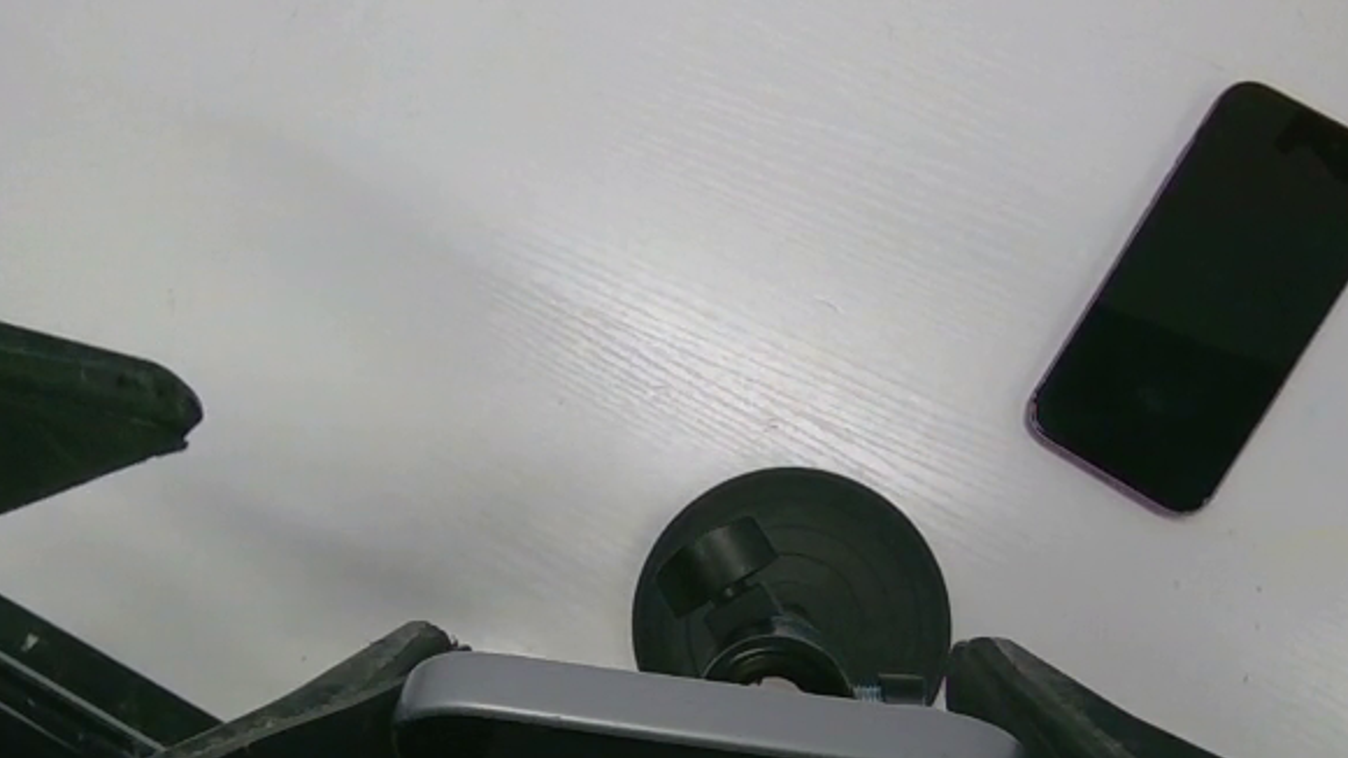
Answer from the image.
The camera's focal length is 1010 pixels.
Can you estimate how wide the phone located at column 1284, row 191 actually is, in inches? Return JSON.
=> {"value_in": 2.7}
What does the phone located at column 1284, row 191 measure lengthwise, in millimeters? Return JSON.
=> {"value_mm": 147}
